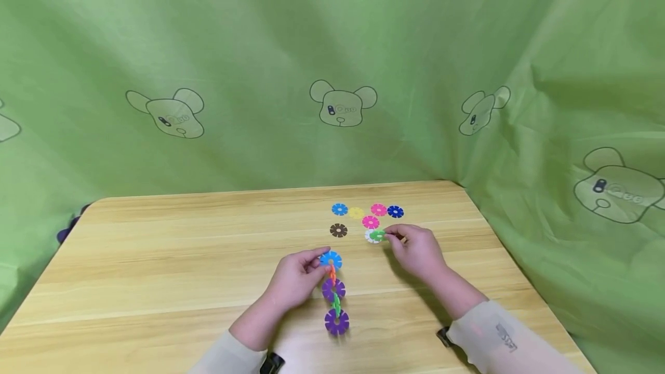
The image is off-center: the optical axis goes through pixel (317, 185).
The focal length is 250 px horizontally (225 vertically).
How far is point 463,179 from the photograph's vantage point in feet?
2.291

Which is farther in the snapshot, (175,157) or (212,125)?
(175,157)

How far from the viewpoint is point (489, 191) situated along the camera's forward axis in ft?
2.019

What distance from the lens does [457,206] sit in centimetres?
67.4

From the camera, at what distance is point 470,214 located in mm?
655

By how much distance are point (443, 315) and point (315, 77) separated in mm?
543

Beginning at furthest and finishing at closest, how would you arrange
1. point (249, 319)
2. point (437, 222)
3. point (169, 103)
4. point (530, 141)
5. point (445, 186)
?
1. point (445, 186)
2. point (437, 222)
3. point (530, 141)
4. point (169, 103)
5. point (249, 319)

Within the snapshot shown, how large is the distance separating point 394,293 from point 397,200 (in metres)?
0.273

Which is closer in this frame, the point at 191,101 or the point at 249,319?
the point at 249,319

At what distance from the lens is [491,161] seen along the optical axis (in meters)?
0.589

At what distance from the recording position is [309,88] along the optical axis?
453mm

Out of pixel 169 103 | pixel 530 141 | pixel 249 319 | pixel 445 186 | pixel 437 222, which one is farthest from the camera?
pixel 445 186

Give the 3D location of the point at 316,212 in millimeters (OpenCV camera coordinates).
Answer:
(-2, 78, 643)

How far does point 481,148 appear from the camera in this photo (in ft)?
1.993

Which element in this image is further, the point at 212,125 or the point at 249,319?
the point at 212,125

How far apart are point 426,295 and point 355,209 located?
263 millimetres

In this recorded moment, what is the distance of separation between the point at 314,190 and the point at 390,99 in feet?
1.072

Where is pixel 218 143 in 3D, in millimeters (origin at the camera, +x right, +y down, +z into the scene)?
(-210, -99, 533)

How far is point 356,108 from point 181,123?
33.3 centimetres

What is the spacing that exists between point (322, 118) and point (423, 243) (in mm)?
324

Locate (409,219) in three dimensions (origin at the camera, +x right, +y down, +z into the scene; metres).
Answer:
(0.235, 0.097, 0.640)

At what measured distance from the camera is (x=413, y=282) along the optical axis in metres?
0.521

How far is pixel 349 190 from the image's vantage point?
0.703m
